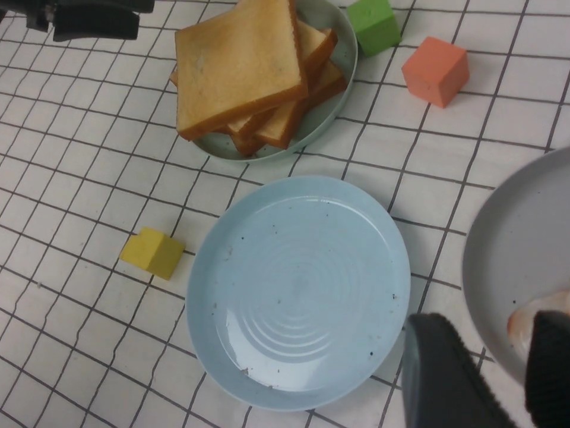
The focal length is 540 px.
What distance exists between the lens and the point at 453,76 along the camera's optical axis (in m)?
0.428

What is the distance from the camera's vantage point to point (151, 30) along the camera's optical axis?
64.6cm

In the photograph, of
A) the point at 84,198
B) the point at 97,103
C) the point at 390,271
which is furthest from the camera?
the point at 97,103

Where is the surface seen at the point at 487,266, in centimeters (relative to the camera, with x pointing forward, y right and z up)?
(37.9, 14.1, -3.7)

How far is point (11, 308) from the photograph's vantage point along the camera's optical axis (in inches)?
21.71

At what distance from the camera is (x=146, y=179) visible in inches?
21.65

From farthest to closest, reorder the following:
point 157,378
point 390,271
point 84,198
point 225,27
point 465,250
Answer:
point 84,198, point 225,27, point 157,378, point 390,271, point 465,250

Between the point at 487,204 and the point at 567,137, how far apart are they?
0.081 metres

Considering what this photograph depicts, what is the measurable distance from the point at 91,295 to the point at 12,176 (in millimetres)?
223

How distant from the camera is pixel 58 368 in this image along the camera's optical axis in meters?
0.496

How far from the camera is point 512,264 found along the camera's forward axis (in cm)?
37.6

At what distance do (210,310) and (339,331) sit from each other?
0.378 ft

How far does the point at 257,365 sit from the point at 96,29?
0.322 m

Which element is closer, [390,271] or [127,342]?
[390,271]

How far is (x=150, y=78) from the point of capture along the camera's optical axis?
0.610m

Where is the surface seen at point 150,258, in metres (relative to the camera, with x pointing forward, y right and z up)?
(0.462, -0.116, -0.038)

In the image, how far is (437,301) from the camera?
1.266ft

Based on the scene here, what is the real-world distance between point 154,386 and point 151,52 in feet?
1.251

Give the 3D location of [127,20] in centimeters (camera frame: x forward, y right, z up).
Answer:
(49.0, -14.3, 17.5)

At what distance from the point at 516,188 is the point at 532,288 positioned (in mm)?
71

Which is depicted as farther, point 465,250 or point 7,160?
point 7,160

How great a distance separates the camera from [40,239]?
0.576m

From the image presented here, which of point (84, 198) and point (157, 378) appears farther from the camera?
point (84, 198)
